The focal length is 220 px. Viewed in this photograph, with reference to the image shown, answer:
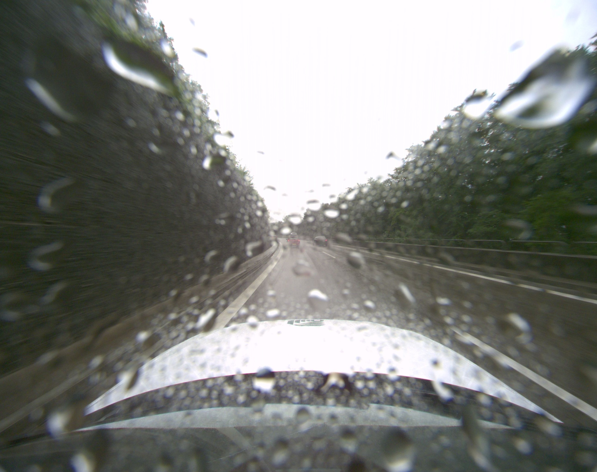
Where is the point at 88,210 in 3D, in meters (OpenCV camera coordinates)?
(-3.52, -0.40, 3.67)

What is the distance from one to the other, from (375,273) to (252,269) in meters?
5.26

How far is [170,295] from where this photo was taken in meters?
5.14

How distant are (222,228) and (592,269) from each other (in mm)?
12112

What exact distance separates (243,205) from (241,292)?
11.0 meters

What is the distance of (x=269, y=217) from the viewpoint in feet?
164

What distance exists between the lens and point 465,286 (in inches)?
253

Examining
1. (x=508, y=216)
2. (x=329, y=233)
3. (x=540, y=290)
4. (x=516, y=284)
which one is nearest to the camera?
(x=540, y=290)

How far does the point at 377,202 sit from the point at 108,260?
47666 mm

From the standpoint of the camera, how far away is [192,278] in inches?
241

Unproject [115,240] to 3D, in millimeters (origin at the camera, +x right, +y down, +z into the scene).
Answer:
(-3365, 107, 4016)

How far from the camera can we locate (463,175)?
81.3 ft

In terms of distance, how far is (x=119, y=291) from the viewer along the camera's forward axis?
12.5 feet

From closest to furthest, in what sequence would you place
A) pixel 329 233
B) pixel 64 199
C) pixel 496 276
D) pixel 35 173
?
pixel 35 173, pixel 64 199, pixel 496 276, pixel 329 233

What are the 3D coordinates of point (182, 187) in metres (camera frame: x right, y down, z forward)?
(-3.90, -1.51, 7.23)

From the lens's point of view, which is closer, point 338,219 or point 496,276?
point 496,276

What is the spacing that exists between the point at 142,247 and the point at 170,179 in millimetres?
2796

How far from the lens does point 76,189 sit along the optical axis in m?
3.54

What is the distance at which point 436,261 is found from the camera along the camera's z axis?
1200cm

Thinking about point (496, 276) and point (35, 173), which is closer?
point (35, 173)

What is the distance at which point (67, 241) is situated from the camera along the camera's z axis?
325cm

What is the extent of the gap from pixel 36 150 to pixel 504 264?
13228mm

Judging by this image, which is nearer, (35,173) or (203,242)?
(35,173)
